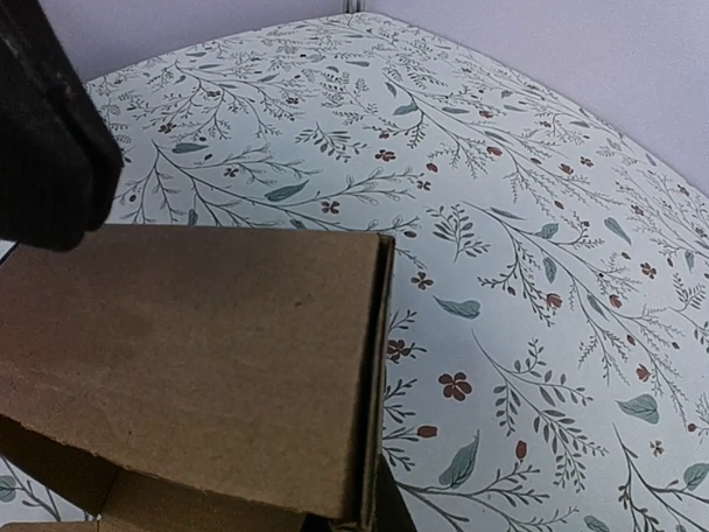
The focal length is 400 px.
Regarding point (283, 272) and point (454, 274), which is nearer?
point (283, 272)

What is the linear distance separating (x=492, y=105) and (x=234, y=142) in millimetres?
281

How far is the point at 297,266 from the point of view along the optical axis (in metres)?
0.08

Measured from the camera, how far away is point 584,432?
0.18 metres

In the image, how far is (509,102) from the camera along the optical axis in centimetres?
41.7

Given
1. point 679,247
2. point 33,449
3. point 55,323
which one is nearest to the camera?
point 55,323

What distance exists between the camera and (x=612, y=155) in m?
0.37

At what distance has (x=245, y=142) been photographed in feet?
1.05

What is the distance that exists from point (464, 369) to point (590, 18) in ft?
1.55

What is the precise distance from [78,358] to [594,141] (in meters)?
0.48

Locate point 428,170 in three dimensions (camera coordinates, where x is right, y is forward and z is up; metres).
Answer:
(0.059, 0.309, 0.076)

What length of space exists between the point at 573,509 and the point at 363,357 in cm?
17.2

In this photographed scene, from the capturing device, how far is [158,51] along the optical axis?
0.49 m

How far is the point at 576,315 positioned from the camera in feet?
0.74

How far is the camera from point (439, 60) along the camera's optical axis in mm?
489

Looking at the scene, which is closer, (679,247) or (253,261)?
(253,261)

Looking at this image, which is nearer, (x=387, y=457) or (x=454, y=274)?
(x=387, y=457)

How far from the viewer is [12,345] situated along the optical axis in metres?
0.06

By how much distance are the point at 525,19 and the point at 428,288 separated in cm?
46.0

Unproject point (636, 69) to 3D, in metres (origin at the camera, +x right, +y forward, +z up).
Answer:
(0.346, 0.362, 0.241)

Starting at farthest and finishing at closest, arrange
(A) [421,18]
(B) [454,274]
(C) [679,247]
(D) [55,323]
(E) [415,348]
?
(A) [421,18] > (C) [679,247] > (B) [454,274] > (E) [415,348] > (D) [55,323]

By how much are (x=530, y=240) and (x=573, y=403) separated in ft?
0.40

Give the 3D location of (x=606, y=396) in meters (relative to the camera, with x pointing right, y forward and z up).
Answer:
(0.146, 0.189, -0.075)
